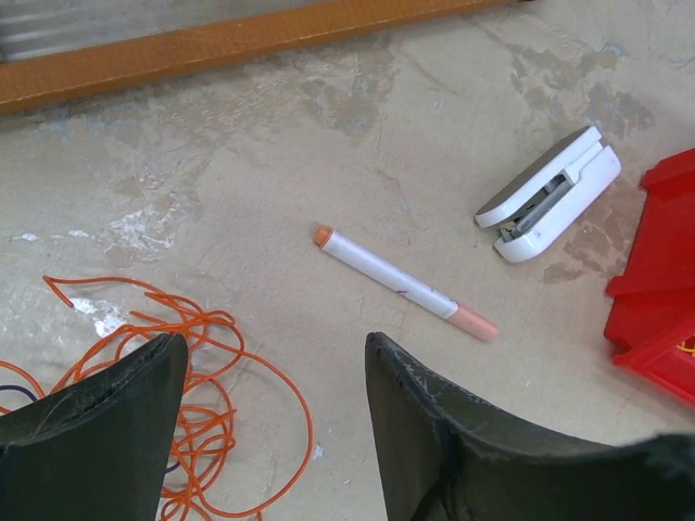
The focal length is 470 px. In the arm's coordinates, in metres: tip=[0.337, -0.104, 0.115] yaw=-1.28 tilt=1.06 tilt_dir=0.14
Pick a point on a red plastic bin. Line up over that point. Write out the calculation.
Red plastic bin: at (682, 287)
Going straight down, the gripper lands at: (232, 351)
Offset right in the picture ≈ 0.243 m
Offset up in the picture ≈ 0.036 m
Picture right, in the arm's axes = (cos(yaw), sin(yaw)) = (cos(-1.28), sin(-1.28)) = (0.287, -0.958)
Picture up, in the arm's axes = (-sin(yaw), cos(yaw)) = (0.958, 0.287)
Move = offset right × picture right + offset up × picture up = 0.243 × (0.287, -0.958) + 0.036 × (0.958, 0.287) = (0.104, -0.222) m
New position = tip + move = (0.337, -0.104) + (0.104, -0.222) = (0.441, -0.326) m
Distance to move = √(0.104² + (-0.222)²) = 0.245 m
Lined up before the move (within 0.02 m)? 0.245 ≥ 0.02, so no
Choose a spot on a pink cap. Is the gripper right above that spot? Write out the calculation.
Pink cap: at (465, 319)
Going straight down, the gripper lands at: (232, 351)
Offset right in the picture ≈ 0.133 m
Offset up in the picture ≈ 0.020 m
Picture right, in the arm's axes = (cos(yaw), sin(yaw)) = (cos(-1.28), sin(-1.28)) = (0.287, -0.958)
Picture up, in the arm's axes = (-sin(yaw), cos(yaw)) = (0.958, 0.287)
Move = offset right × picture right + offset up × picture up = 0.133 × (0.287, -0.958) + 0.020 × (0.958, 0.287) = (0.057, -0.122) m
New position = tip + move = (0.337, -0.104) + (0.057, -0.122) = (0.394, -0.226) m
Distance to move = √(0.057² + (-0.122)²) = 0.135 m
Lined up (within 0.02 m)? 0.135 ≥ 0.02, so no
